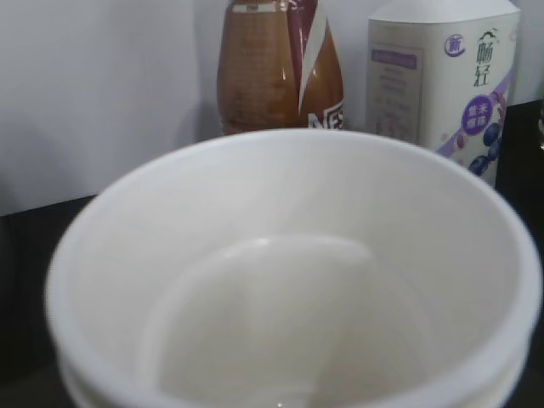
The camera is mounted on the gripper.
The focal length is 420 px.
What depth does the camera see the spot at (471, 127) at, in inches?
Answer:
7.6 inches
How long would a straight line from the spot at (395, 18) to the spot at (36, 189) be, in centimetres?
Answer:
20.7 centimetres
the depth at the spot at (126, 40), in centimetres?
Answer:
22.4 centimetres
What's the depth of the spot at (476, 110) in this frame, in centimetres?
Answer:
19.1 centimetres
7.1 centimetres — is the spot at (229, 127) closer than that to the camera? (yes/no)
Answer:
no
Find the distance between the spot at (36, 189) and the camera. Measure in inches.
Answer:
9.3 inches
